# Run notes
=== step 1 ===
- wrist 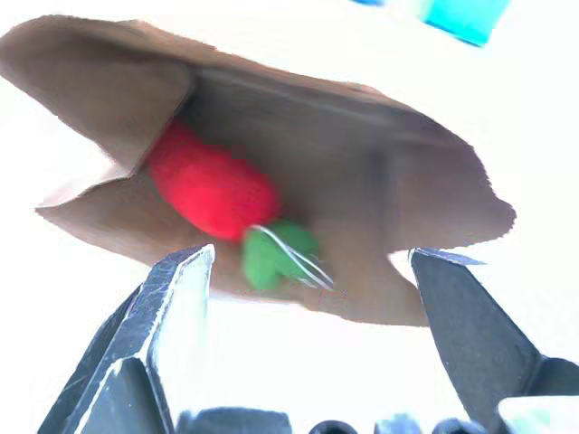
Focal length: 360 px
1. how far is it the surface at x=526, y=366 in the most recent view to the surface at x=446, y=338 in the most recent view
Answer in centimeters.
2.7 cm.
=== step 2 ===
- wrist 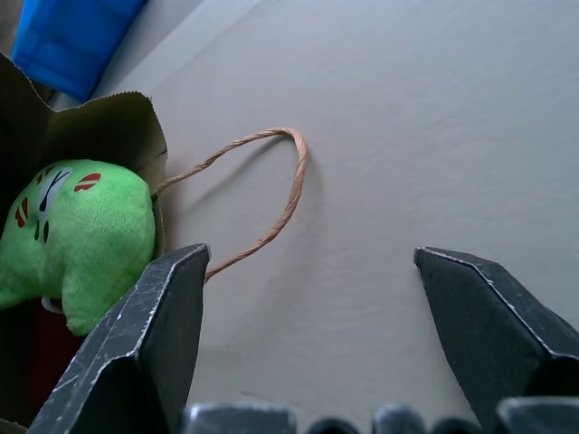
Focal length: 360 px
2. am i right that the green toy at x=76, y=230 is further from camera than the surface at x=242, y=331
Yep.
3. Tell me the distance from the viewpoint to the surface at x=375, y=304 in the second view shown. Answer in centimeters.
11.1 cm.
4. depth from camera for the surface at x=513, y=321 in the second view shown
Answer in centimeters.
6.4 cm.
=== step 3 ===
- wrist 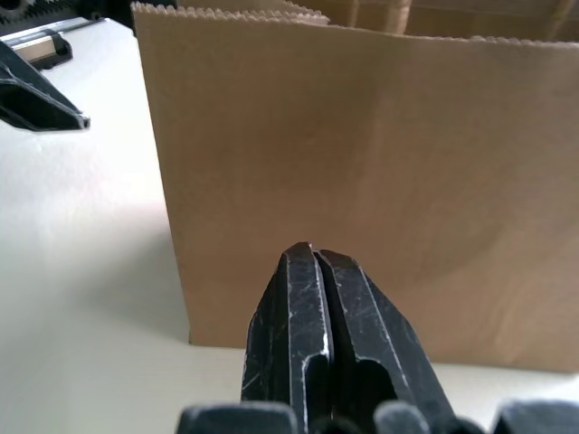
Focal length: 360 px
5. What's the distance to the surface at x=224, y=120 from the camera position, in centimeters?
10.3 cm.
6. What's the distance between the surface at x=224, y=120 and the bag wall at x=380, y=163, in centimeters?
4.8 cm.
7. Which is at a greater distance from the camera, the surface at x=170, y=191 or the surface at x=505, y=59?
The surface at x=170, y=191.
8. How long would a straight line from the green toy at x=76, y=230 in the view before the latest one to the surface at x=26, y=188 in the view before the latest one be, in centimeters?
7.0 cm.
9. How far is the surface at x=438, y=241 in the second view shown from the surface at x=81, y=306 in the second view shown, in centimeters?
15.4 cm.
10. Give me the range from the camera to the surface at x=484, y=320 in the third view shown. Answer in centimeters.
14.3 cm.
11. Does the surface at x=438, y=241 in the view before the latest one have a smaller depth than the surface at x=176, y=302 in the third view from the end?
Nope.
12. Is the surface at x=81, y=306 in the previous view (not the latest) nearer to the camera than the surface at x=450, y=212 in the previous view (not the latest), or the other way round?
The surface at x=450, y=212 in the previous view (not the latest).
